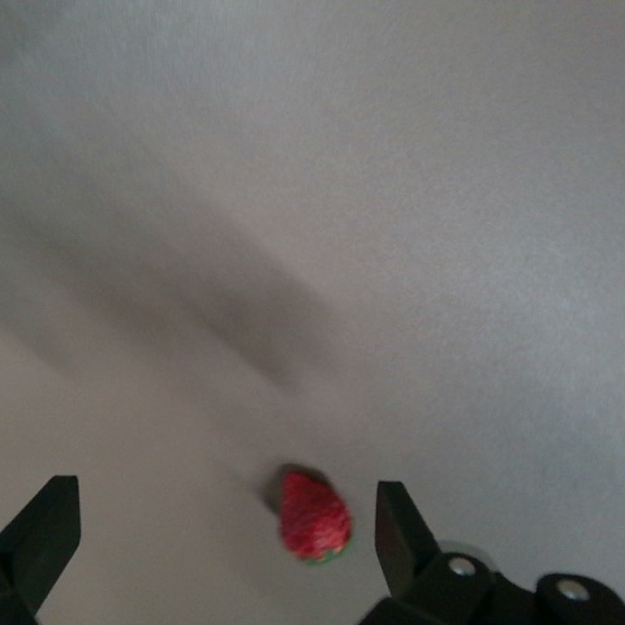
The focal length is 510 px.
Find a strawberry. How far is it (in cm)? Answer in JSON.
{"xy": [315, 516], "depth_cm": 20.8}
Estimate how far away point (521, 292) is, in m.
0.20
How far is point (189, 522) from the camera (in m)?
0.24
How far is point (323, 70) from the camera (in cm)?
18.2
